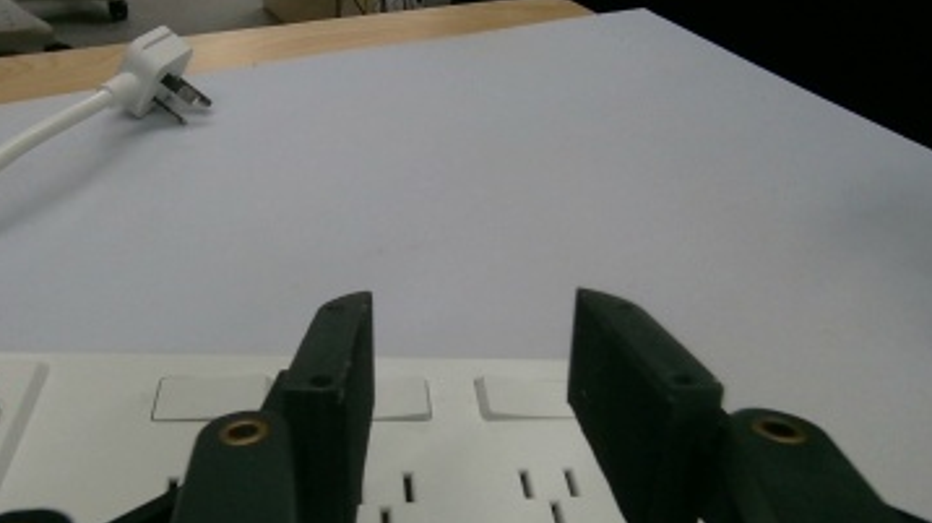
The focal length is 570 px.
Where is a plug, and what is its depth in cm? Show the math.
Location: (147, 84)
Edge pixels: (128, 110), (192, 56)
Apparent span = √((192 - 128)² + (110 - 56)²) = 84 px
Real span ≈ 4.1 cm
Distance from the camera = focal length × real span / apparent span = 570 × 4.1 / 84 = 27.8 cm
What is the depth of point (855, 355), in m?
0.239
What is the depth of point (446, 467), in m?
0.148
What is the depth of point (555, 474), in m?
0.151
